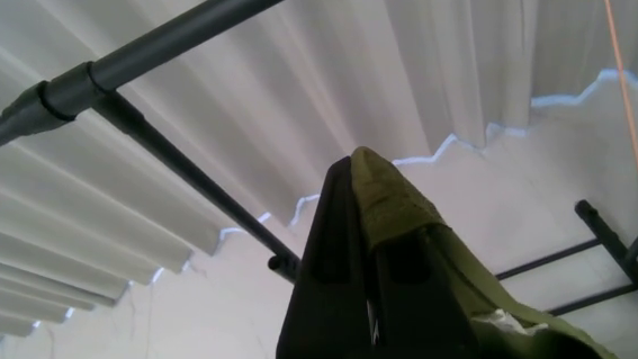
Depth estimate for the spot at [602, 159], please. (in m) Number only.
1.180

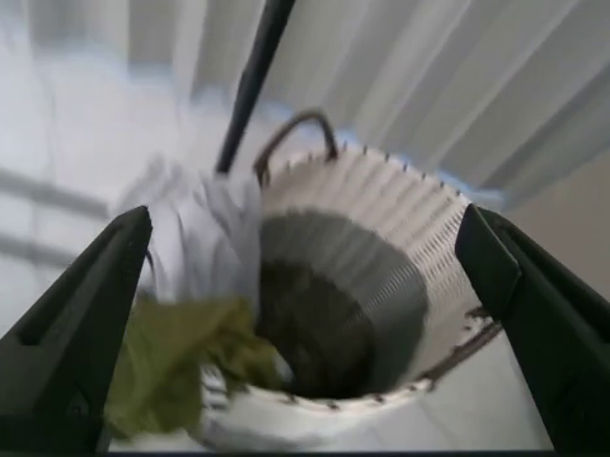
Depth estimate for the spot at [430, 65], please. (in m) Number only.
1.076

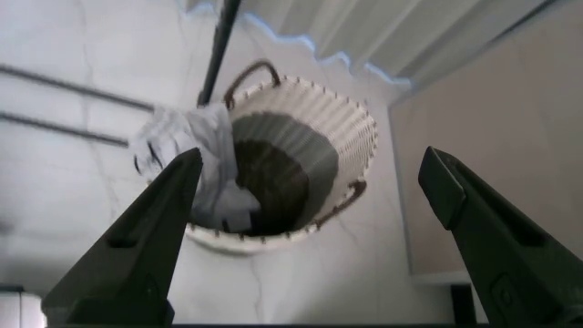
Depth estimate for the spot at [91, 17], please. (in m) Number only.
0.999

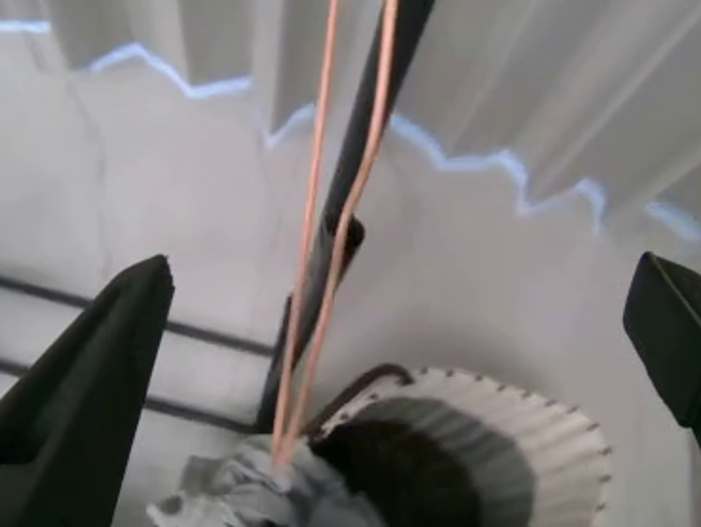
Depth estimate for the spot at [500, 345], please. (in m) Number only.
1.237

